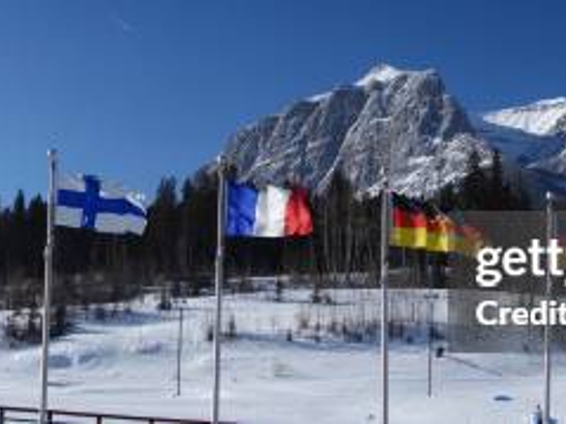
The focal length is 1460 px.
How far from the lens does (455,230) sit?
3834 centimetres

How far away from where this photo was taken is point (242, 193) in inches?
1310

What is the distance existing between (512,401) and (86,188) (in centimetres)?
4017

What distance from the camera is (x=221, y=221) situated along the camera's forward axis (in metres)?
33.1

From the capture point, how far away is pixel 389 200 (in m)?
35.5

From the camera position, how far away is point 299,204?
32.8m

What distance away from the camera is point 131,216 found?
32.7 meters

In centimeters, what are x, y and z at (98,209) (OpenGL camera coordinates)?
(-410, 5, -3261)

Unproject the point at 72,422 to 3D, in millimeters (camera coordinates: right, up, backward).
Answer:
(-7237, -7241, -50496)

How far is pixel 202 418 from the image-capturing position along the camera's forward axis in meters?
57.2

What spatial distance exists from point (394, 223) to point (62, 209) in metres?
8.58

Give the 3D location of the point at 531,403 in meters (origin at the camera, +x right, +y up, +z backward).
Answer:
(11.34, -8.75, -66.56)

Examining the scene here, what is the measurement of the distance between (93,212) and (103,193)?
0.47 m

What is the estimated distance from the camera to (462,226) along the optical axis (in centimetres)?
3974

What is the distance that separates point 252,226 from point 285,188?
3.74ft

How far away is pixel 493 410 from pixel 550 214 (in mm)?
24841

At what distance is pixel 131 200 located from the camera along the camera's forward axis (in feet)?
108

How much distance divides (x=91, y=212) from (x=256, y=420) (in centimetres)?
2493
